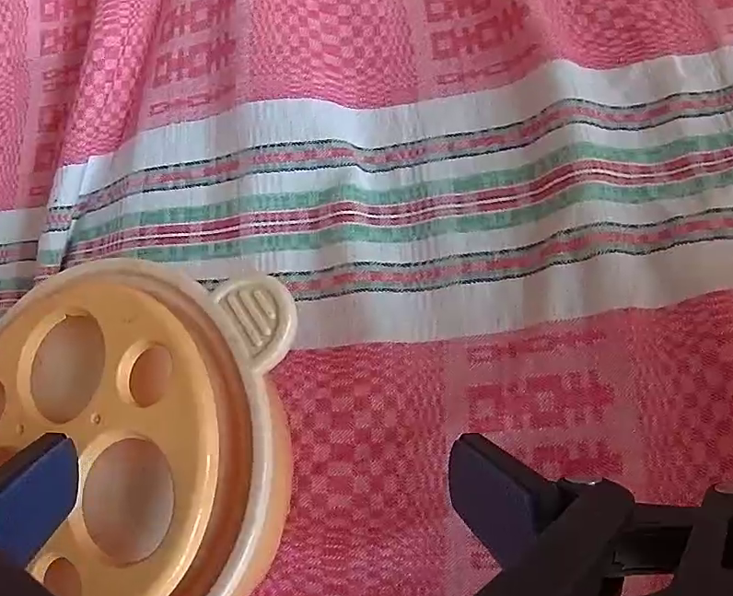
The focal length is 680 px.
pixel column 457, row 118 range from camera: 21.3 centimetres
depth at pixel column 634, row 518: 8.4 centimetres
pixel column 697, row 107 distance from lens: 19.1 centimetres
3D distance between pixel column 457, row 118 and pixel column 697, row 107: 7.8 centimetres
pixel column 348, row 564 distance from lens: 17.2 centimetres
